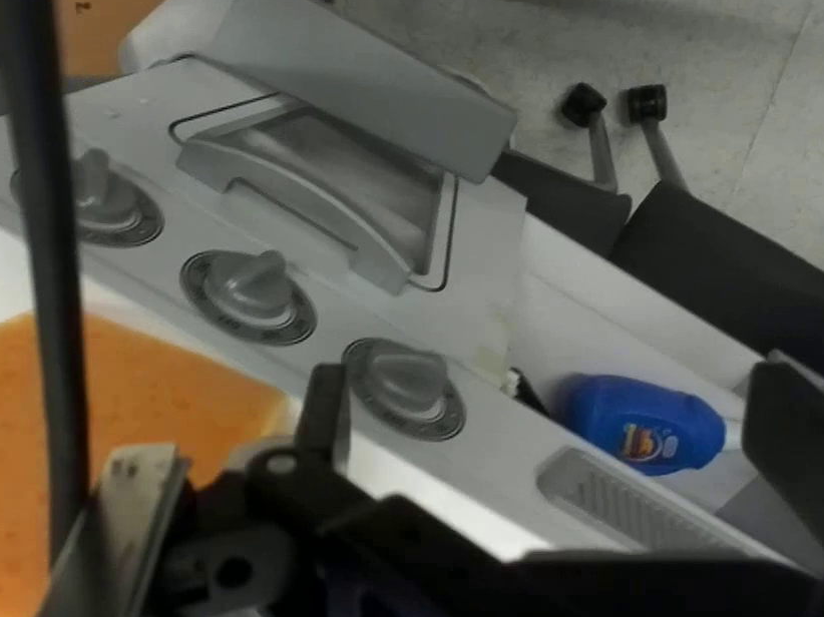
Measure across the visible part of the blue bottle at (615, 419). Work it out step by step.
True size ≈ 11.9 cm
Edge pixels: (554, 402), (722, 449)
Size in pixels = √((722 − 554)² + (449 − 402)²) = 174 px
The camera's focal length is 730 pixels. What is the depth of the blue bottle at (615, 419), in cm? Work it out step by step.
Distance = focal length × true size ÷ size in pixels = 730 × 11.9 ÷ 174 = 49.9 cm
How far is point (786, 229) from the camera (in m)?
1.112
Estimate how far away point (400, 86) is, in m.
0.447
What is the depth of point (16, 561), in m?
0.183
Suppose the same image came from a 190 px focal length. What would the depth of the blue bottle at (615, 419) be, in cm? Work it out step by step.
Distance = focal length × true size ÷ size in pixels = 190 × 11.9 ÷ 174 = 13.0 cm
